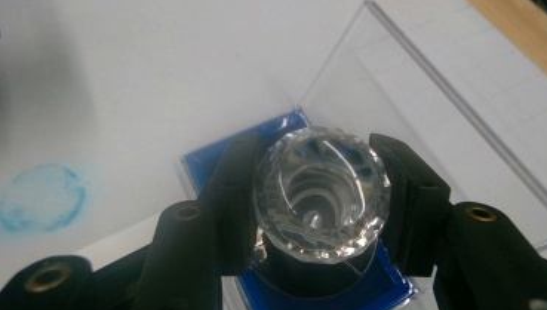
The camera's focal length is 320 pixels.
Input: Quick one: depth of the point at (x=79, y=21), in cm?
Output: 27.1 centimetres
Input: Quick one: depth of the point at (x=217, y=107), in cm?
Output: 23.9 centimetres
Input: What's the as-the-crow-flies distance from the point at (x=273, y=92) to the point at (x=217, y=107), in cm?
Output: 4.4 centimetres
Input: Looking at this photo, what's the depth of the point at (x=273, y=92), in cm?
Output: 24.7 centimetres
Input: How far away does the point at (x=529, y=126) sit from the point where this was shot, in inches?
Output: 9.5 inches
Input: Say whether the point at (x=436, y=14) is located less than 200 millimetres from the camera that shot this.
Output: no
